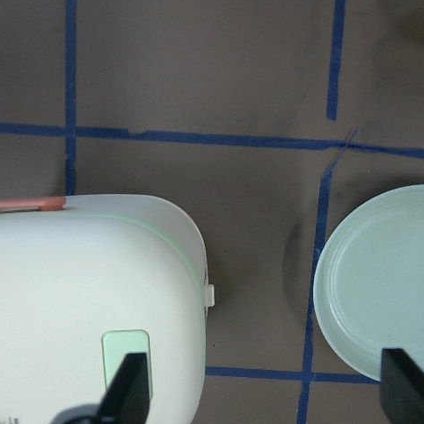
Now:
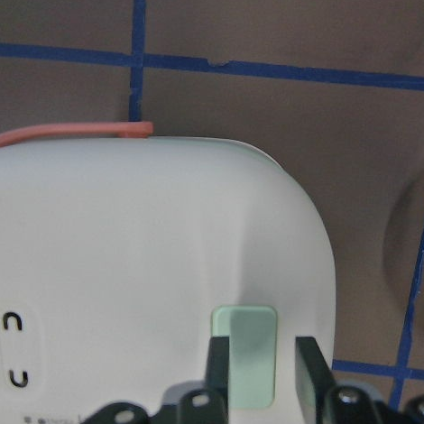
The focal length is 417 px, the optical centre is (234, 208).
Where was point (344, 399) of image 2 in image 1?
on the gripper
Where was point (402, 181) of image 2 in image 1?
[292, 220]
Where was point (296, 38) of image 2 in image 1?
[198, 111]
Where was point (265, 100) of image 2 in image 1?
[177, 160]
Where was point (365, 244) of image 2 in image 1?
[267, 272]
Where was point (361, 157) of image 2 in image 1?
[257, 202]
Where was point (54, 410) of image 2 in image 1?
out of view
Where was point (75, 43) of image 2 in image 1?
[19, 120]
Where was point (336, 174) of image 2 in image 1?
[239, 217]
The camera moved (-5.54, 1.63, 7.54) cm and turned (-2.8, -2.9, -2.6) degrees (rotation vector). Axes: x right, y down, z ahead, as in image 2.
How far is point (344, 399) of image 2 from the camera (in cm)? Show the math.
Same point in image 1: it moves with the camera, so can't triangulate
Depth ≈ 11.2 cm
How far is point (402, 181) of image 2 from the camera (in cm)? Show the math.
Same point in image 1: (292, 220)
Lens distortion: small
Without the rotation = (292, 220) rotated by (2.8, 2.9, 2.6) degrees = (314, 203)
Parallax in x = 314 - 402 = -88 px
Pixels from centre = 314 - 234 = 80 px
Depth = (focal length * move right - pixels from centre * move ahead) / parallax = (417 * (-5.54) - 80 * 7.54) / (-88) = (-2310.18 - 603.2) / (-88) = -2913.38 / (-88) = 33.1 cm
